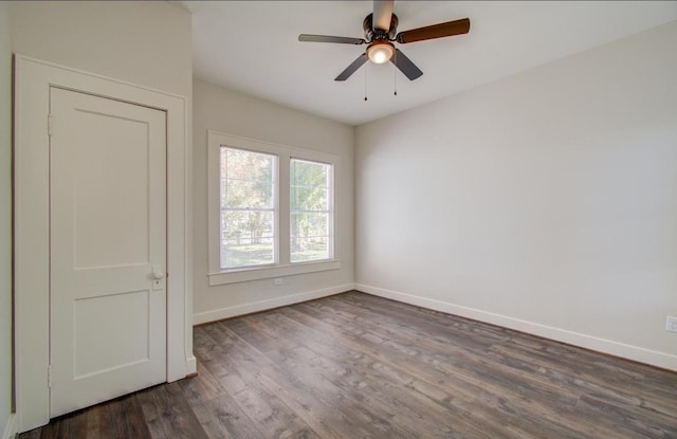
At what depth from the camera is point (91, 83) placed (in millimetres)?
2020

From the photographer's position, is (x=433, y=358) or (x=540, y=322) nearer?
(x=433, y=358)

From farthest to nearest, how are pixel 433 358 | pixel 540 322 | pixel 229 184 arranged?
pixel 229 184 > pixel 540 322 > pixel 433 358

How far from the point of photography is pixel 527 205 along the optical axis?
3377mm

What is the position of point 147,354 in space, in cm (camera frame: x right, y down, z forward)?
(-144, 102, 225)

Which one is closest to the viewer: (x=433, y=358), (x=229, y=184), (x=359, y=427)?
(x=359, y=427)

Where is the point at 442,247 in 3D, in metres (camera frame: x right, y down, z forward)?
(1.45, 0.38, 4.15)

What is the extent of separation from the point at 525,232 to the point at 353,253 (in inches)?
109

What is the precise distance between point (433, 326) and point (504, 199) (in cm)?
174

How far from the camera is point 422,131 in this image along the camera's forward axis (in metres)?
4.36

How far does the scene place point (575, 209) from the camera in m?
3.04

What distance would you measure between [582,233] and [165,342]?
155 inches

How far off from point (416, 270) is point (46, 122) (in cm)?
418

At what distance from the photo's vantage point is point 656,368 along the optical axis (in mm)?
2578

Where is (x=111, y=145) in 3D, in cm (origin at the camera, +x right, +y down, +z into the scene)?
(-159, -52, 210)

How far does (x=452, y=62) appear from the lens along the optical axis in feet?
10.3

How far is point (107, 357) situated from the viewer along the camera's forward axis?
209 centimetres

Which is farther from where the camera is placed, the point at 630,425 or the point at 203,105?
the point at 203,105

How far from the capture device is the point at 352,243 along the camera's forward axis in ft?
17.7

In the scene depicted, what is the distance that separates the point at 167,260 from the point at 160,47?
164cm

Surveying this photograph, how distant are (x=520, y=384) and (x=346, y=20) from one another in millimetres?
3255

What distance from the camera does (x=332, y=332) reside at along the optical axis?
338 cm
